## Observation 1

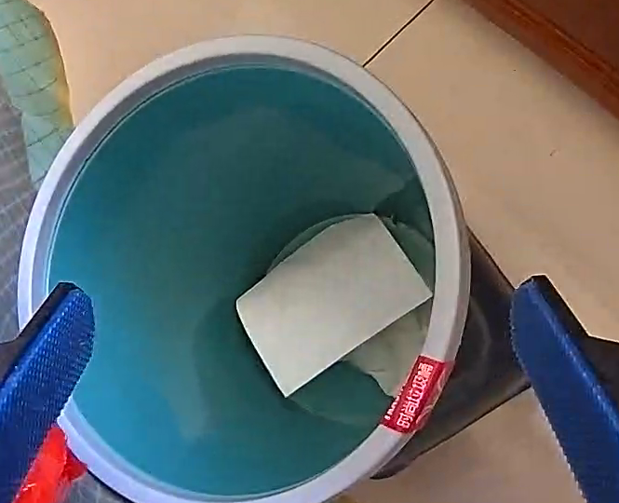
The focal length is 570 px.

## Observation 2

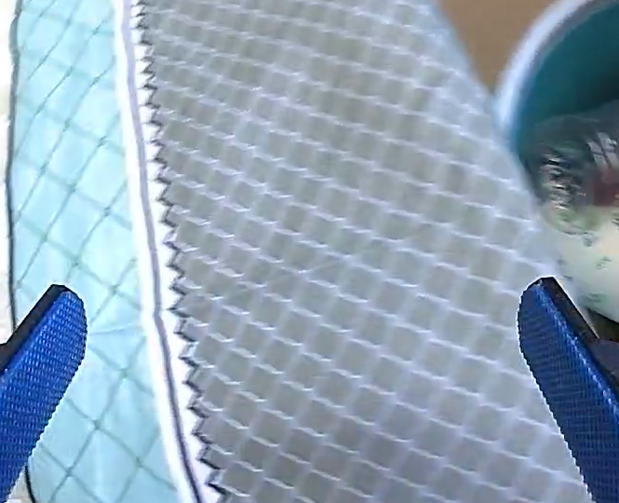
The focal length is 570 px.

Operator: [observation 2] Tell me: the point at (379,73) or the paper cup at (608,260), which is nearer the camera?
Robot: The point at (379,73).
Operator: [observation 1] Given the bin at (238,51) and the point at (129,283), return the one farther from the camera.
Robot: The point at (129,283).
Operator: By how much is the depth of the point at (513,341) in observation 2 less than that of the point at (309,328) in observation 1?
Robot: 256 mm.
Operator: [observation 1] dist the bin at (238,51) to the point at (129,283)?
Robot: Approx. 172 mm.
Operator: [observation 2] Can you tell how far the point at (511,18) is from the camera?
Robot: Approx. 734 mm.
